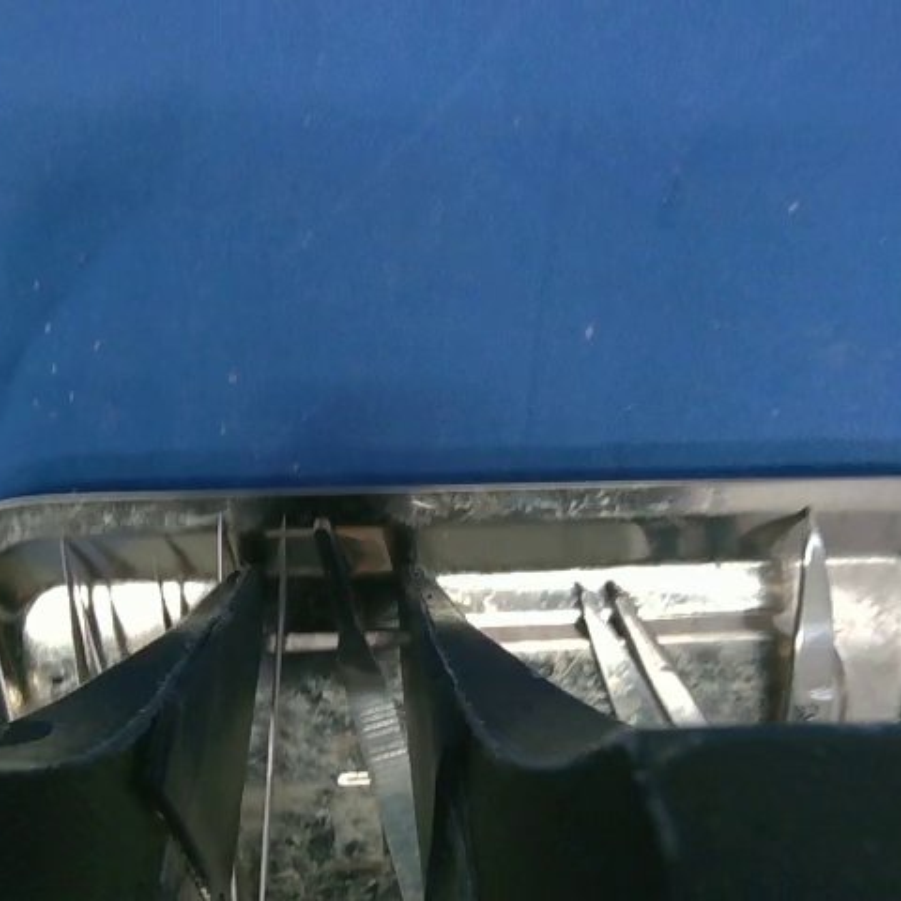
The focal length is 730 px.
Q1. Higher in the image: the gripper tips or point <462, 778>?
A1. the gripper tips

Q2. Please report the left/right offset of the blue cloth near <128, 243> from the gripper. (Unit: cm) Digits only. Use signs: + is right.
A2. -3.5

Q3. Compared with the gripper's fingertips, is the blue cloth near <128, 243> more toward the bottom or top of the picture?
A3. top

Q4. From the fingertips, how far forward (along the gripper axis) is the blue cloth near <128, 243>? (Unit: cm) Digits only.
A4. 3.5

